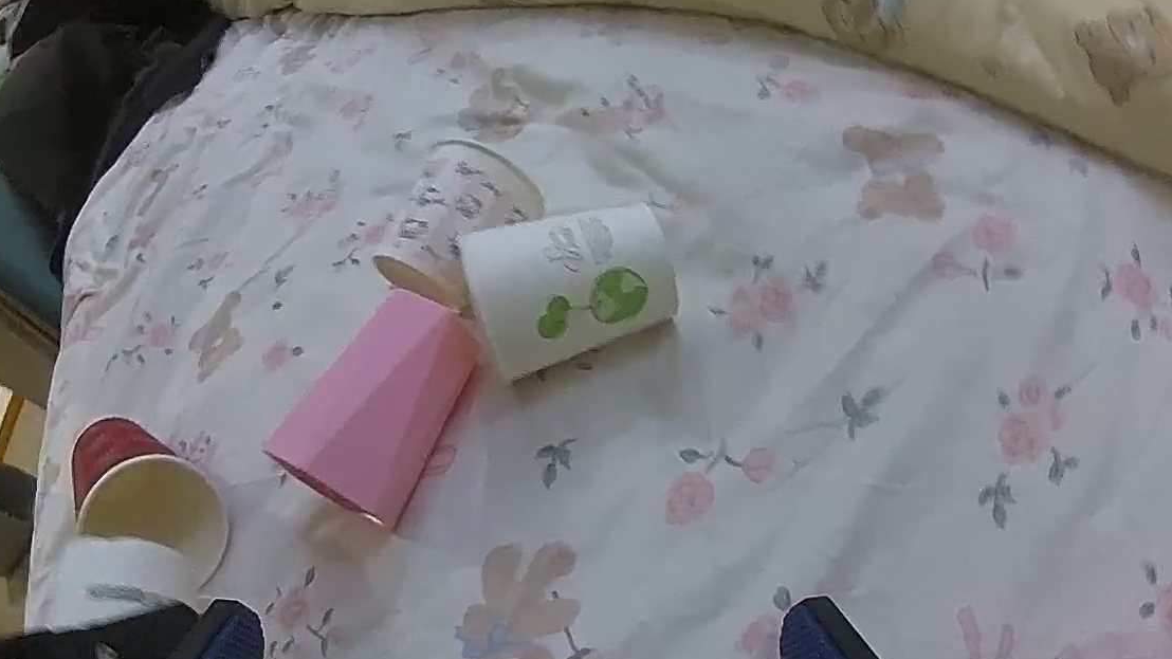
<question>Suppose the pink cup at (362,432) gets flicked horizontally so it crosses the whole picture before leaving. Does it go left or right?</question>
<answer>right</answer>
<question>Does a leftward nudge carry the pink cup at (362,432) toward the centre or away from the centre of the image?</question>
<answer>away from the centre</answer>
